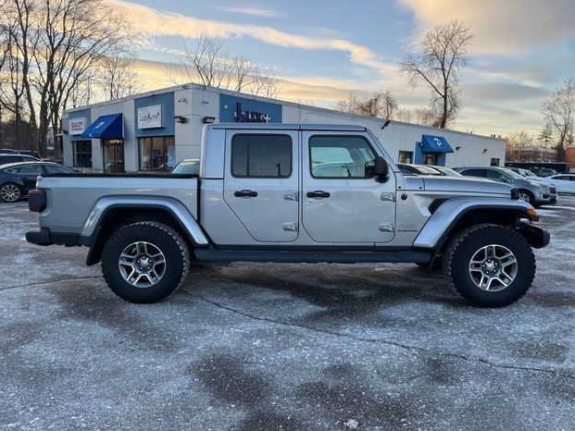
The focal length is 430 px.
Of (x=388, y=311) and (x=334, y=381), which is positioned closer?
(x=334, y=381)

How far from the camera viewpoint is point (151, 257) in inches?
183

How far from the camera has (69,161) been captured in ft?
91.3

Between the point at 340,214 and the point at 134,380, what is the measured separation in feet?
8.48

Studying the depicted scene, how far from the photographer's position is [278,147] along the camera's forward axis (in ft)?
15.6

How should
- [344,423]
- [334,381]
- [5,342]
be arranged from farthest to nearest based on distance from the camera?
[5,342]
[334,381]
[344,423]

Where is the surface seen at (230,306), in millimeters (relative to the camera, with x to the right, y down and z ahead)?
(-625, 993, 4671)

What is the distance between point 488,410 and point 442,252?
248cm

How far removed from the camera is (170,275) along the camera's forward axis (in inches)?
181

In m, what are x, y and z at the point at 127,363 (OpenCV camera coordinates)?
(-1.26, 1.16, 3.38)

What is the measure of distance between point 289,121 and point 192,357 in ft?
60.9

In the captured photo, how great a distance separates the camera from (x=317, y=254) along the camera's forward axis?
471cm

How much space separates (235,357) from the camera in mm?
3487

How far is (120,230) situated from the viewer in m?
4.62

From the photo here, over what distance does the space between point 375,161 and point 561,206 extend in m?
16.0

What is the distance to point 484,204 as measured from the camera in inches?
181

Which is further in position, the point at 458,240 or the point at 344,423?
the point at 458,240

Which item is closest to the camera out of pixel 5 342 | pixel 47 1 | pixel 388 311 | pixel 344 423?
pixel 344 423

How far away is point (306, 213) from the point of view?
4648 mm

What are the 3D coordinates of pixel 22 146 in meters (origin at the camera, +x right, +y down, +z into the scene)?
(-28.28, -7.37, 45.80)

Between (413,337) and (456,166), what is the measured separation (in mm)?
34253

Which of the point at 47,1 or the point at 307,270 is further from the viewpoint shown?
the point at 47,1

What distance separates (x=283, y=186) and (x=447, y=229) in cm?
181
